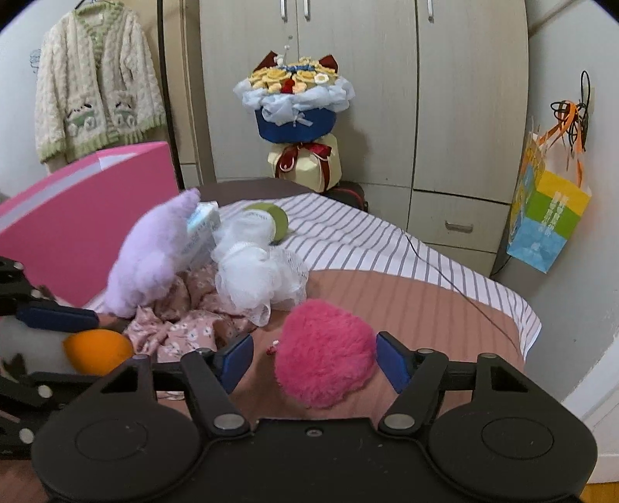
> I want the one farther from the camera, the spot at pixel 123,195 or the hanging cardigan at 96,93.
the hanging cardigan at 96,93
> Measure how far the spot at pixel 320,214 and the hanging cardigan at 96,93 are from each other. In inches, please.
Best guess: 40.0 in.
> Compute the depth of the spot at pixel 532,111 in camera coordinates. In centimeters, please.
Approximately 57.7 cm.
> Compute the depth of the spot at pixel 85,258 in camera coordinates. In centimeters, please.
Roughly 21.0 cm from the viewpoint.
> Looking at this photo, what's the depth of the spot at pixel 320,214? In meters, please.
I'd say 0.377 m.
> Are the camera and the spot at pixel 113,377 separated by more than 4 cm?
Yes
